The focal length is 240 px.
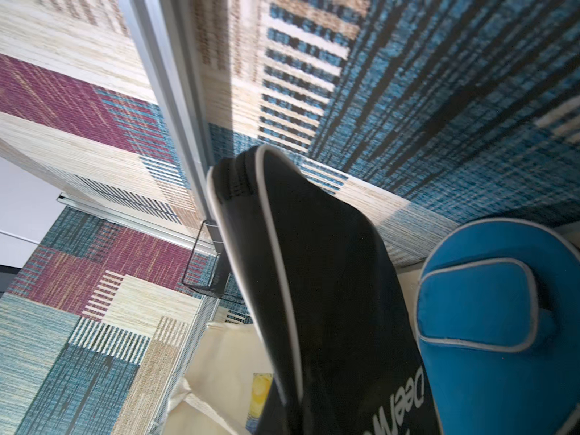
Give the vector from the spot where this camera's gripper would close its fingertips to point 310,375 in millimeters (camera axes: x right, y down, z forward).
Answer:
(4, -5, -20)

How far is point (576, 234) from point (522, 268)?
0.062m

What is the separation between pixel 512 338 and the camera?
0.639ft

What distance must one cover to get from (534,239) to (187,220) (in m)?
0.672

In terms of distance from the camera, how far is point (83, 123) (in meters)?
0.351

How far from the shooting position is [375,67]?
17.8cm

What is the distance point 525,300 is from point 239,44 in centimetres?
29.9

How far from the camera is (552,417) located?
0.532 ft

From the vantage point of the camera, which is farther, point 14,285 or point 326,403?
point 14,285

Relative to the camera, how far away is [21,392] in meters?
0.668

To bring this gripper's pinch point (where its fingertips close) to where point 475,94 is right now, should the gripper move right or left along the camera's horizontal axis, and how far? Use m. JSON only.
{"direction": "right", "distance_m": 0.130}

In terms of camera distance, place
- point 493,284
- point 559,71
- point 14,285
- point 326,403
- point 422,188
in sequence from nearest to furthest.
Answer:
point 326,403
point 559,71
point 493,284
point 422,188
point 14,285

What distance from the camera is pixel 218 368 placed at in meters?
0.313

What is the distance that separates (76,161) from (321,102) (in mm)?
516

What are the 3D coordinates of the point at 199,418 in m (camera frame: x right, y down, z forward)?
(-0.097, 0.202, 0.267)

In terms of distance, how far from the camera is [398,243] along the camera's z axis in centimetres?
41.9

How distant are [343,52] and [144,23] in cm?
13.3

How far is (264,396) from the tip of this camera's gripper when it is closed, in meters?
0.238

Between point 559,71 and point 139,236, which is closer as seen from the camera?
point 559,71

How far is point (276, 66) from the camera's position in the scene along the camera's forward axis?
20.1 cm

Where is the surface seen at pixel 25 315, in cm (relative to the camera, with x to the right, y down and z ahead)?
(-75.6, 26.2, 71.7)

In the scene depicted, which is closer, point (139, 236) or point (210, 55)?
point (210, 55)

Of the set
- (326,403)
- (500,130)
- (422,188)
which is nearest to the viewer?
(326,403)

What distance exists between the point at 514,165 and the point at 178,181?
468mm

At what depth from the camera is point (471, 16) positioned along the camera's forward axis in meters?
0.135

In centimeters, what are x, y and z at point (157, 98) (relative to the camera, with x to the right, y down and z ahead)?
(-11.4, -9.5, 21.1)

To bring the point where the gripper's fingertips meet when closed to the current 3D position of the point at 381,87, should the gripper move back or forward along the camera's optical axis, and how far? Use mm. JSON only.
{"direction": "forward", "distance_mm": 94}
